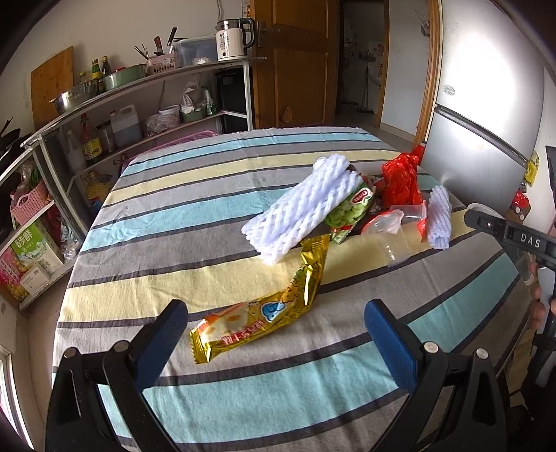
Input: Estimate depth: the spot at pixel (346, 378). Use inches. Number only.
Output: 4.5
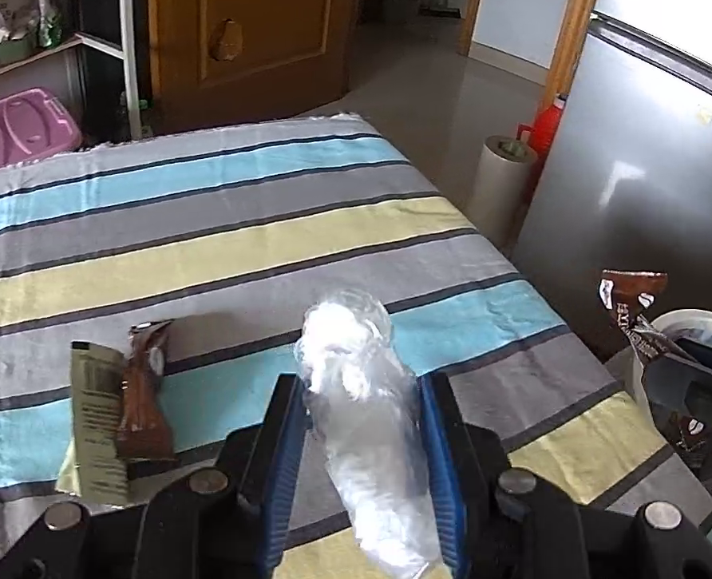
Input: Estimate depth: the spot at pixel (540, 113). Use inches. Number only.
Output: 46.0
